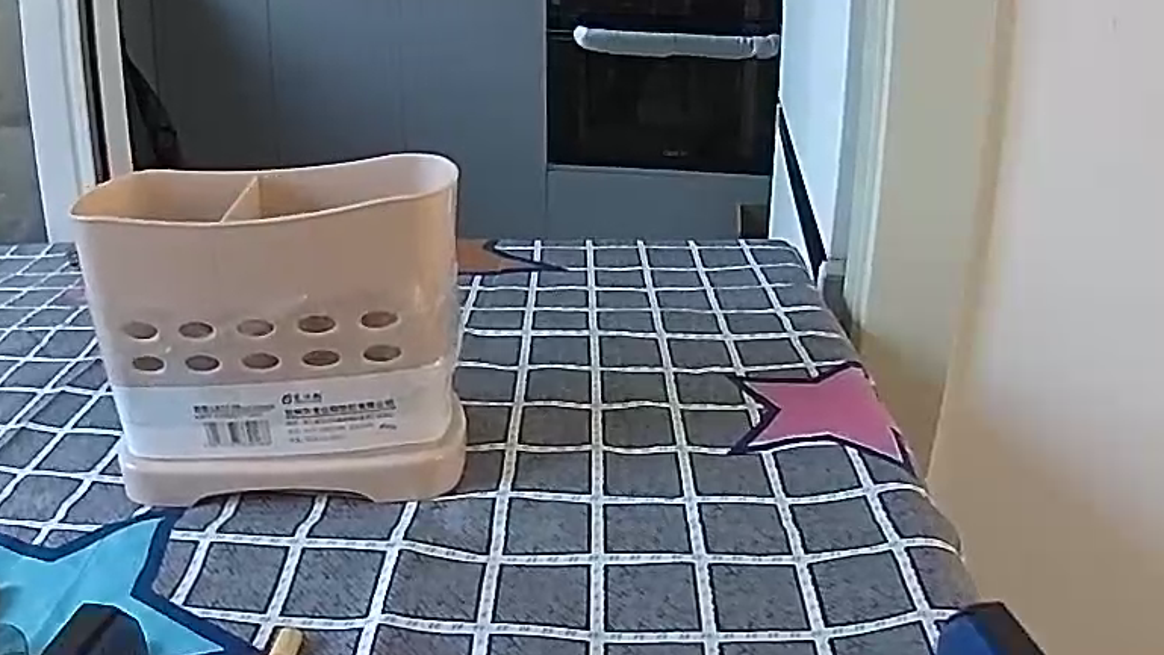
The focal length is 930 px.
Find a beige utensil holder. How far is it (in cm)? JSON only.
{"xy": [279, 316], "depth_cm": 34.9}
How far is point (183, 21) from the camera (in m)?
2.127
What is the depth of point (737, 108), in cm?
199.5
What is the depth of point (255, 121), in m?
2.204
